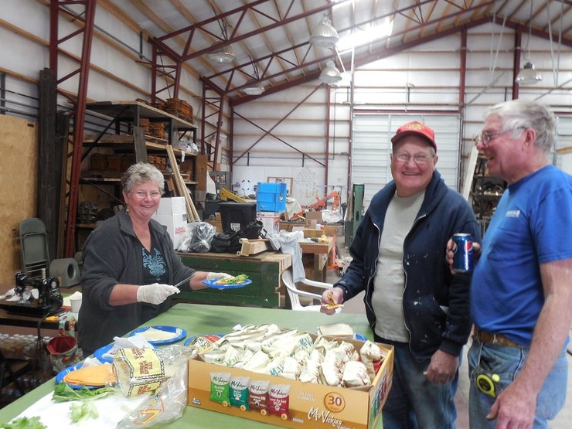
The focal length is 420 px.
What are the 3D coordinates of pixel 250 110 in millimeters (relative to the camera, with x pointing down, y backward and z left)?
(-3573, -14666, 1245)

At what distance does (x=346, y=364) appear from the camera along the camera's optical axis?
4.17 ft

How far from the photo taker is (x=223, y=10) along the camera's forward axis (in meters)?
8.60

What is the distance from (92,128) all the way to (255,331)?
6.58 m

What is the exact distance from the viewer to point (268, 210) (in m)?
4.81

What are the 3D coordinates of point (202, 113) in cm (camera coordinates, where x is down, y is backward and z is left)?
(-295, -1236, 245)

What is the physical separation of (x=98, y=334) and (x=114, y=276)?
30 cm

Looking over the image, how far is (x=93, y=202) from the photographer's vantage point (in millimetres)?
6815

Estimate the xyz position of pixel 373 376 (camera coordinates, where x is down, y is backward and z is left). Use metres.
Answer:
(0.48, -1.25, -0.26)

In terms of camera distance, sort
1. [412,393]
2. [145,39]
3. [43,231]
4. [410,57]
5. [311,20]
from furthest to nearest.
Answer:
[410,57], [311,20], [145,39], [43,231], [412,393]

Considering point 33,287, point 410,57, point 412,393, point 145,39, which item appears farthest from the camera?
point 410,57

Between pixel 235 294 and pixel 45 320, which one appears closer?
pixel 45 320

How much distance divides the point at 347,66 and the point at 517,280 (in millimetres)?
14146

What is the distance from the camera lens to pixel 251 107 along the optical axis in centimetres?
1465

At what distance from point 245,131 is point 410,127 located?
13393 mm

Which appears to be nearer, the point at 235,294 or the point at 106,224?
the point at 106,224

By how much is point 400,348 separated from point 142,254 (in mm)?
1344

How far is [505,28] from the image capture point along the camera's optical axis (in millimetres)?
13545

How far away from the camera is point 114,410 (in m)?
1.21

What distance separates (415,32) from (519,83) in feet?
12.9

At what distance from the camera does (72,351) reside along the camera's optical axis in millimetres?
2218

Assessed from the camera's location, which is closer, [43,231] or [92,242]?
[92,242]

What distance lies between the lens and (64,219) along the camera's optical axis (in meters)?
6.01
